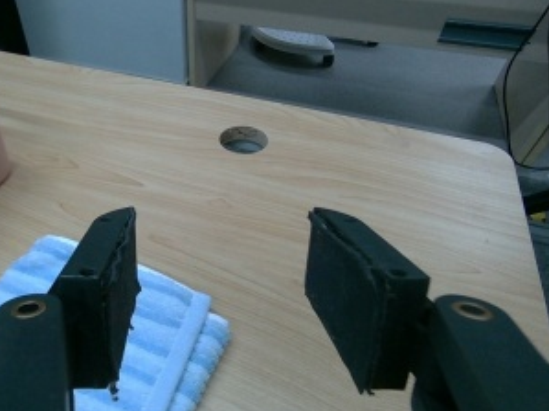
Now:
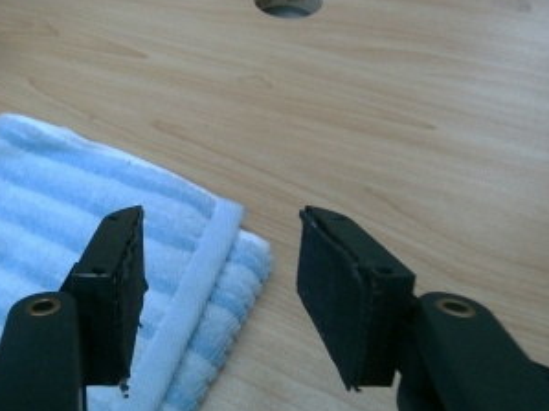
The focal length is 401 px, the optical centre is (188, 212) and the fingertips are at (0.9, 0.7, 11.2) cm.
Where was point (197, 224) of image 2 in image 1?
[181, 310]
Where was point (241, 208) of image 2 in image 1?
[209, 297]
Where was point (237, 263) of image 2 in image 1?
[207, 334]
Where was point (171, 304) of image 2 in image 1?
[165, 362]
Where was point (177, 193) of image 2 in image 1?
[167, 290]
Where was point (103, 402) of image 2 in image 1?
out of view
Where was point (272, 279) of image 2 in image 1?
[231, 345]
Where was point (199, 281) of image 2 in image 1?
[183, 346]
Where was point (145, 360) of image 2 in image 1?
[150, 398]
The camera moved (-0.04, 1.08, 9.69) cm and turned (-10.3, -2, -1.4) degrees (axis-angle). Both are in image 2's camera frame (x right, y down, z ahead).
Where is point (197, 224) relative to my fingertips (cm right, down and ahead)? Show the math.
Same point in image 1: (181, 310)
Lens distortion: small
Without the rotation = (181, 310) rotated by (10.3, 2, 1.4) degrees = (194, 236)
Shift in y = 236 - 224 = 12 px
Pixels from centre = 236 - 212 = 24 px
Depth = (focal length * move down - pixels from centre * move ahead) / shift = (401 * 1.08 - 24 * 9.69) / 12 = (433.08 - 232.56) / 12 = 200.52 / 12 = 16.7 cm
Right of the camera = (x - centre x) * depth / focal length = (197 - 188) * 16.7 / 401 = 0.4 cm
Down from the camera = (y - centre y) * depth / focal length = (224 - 212) * 16.7 / 401 = 0.5 cm
Offset = (right, down, depth) - fingertips = (0.4, 0.5, 16.7) - (0.9, 0.7, 11.2) = (-0.5, -0.2, 5.5) cm
Between the fingers? no
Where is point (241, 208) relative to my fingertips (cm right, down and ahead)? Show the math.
Same point in image 1: (209, 297)
Lens distortion: small
Without the rotation = (209, 297) rotated by (10.3, 2, 1.4) degrees = (221, 224)
Shift in x = 221 - 241 = -20 px
Pixels from centre = 221 - 188 = 33 px
Depth = (focal length * move right - pixels from centre * move ahead) / shift = (401 * (-0.04) - 33 * 9.69) / (-20) = (-16.04 - 319.77) / (-20) = -335.81 / (-20) = 16.8 cm
Right of the camera = (x - centre x) * depth / focal length = (241 - 188) * 16.8 / 401 = 2.2 cm
Down from the camera = (y - centre y) * depth / focal length = (208 - 212) * 16.8 / 401 = -0.2 cm
Offset = (right, down, depth) - fingertips = (2.2, -0.2, 16.8) - (0.9, 0.7, 11.2) = (1.3, -0.9, 5.6) cm
Between the fingers? no
